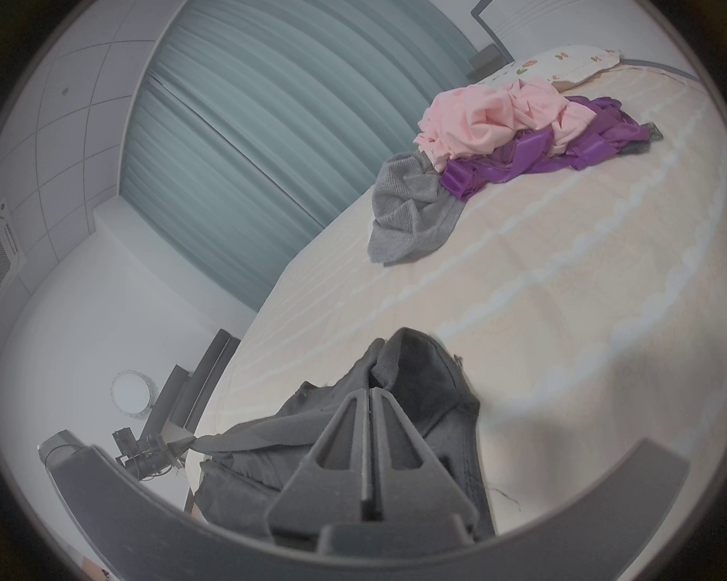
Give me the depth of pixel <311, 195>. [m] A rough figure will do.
1.4
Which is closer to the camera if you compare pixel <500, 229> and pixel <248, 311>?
pixel <500, 229>
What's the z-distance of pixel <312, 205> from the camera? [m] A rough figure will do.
1.5
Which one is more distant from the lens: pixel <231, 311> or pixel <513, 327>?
pixel <231, 311>
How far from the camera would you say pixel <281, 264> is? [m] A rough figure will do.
1.9
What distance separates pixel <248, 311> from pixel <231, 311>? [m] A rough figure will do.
0.2
